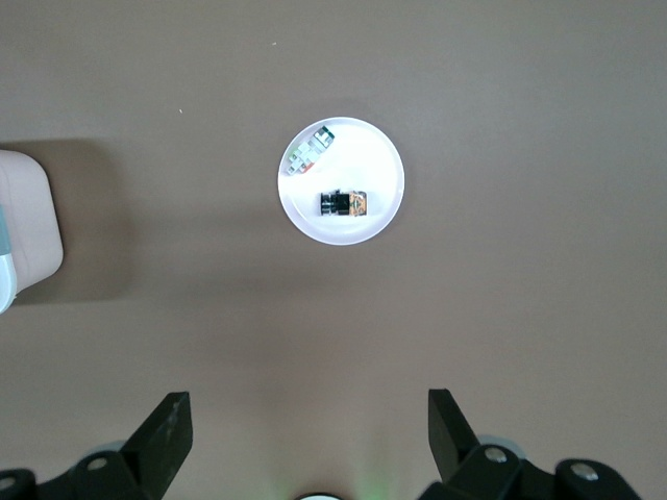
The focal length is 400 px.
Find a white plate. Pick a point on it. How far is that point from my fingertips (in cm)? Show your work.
Where the fingertips would meet: at (309, 398), depth ≈ 16.4 cm
White plate: at (362, 160), depth ≈ 59.1 cm
Ahead = object depth − fingertip depth = 59.1 − 16.4 = 42.7 cm
Right of the fingertips ≈ 4.9 cm
Down from the fingertips ≈ -19.3 cm
Total distance = √(ahead² + right² + down²) = √(42.7² + 4.9² + (-19.3)²) = 47.1 cm
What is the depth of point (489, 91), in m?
0.57
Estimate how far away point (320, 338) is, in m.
0.66
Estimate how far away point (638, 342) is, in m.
0.64
